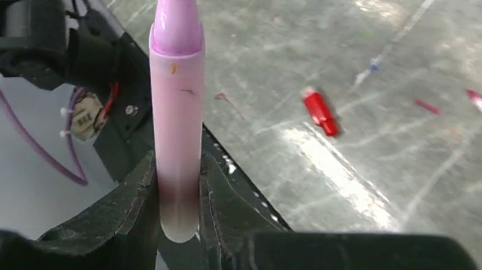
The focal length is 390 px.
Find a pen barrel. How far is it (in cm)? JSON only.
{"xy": [177, 75], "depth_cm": 9.8}
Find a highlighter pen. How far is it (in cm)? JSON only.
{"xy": [177, 36], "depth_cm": 9.2}
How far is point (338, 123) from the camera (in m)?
0.288
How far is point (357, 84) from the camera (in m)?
0.284
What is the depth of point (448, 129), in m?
0.242
